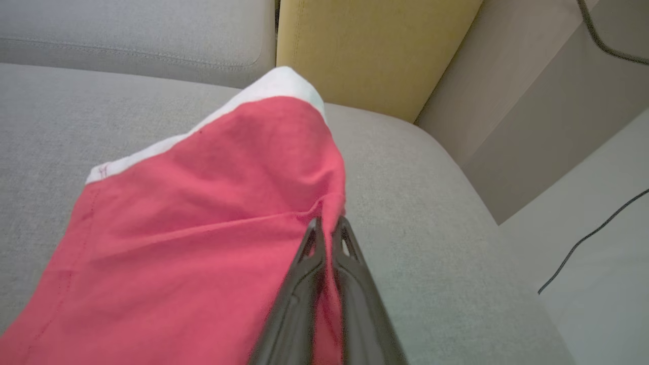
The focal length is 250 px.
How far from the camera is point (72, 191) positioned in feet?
0.64

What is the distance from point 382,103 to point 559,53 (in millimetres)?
259

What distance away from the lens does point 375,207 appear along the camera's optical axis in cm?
27.5

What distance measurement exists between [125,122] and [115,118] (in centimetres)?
1.4

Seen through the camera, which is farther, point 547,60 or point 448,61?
point 448,61

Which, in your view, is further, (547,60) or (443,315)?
(547,60)

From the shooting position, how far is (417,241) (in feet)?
0.86

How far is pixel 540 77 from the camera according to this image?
1.136 ft

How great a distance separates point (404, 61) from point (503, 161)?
0.780 ft

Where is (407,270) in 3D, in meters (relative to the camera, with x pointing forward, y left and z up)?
(0.233, -0.078, -0.064)

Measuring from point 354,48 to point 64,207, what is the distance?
0.42 metres

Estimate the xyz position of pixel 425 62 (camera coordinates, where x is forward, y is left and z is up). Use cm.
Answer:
(42.6, -17.3, 24.2)

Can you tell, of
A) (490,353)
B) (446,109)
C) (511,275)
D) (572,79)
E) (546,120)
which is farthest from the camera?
(446,109)

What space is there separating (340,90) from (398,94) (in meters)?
0.11

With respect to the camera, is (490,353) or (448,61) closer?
(490,353)

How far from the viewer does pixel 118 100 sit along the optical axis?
0.845ft

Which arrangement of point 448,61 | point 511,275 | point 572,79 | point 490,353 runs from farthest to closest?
point 448,61 > point 572,79 > point 511,275 > point 490,353

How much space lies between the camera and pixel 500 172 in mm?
432

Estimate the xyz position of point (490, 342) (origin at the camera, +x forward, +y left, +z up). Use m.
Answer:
(0.211, -0.143, -0.120)

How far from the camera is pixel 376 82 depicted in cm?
44.5

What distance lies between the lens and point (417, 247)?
256mm

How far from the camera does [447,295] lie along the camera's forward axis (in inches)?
9.03

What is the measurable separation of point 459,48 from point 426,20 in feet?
0.37
